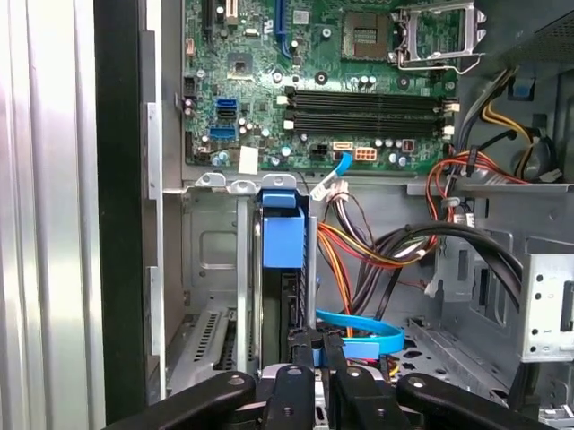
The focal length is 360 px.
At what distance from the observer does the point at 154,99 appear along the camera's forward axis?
0.162 m

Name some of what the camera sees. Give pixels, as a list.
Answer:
- flat blue cable (387, 339)

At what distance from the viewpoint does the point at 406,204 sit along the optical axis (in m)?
0.339

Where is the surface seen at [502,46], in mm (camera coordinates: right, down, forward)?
(169, -135, 274)

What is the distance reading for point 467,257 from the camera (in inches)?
11.51

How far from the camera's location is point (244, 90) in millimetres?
309

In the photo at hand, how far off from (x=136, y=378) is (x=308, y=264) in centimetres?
10.0

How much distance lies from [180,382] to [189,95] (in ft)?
0.721

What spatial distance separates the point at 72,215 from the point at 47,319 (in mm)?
101

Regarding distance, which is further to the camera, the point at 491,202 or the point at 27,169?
the point at 27,169

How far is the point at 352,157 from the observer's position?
1.033ft

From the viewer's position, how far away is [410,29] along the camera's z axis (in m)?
0.308

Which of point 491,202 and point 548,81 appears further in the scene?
point 548,81

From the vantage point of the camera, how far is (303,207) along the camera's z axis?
7.46 inches

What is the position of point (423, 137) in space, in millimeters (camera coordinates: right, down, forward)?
(125, -75, 323)

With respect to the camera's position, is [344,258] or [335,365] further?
[344,258]

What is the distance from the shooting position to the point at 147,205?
0.538ft

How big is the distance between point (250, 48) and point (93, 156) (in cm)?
17.1
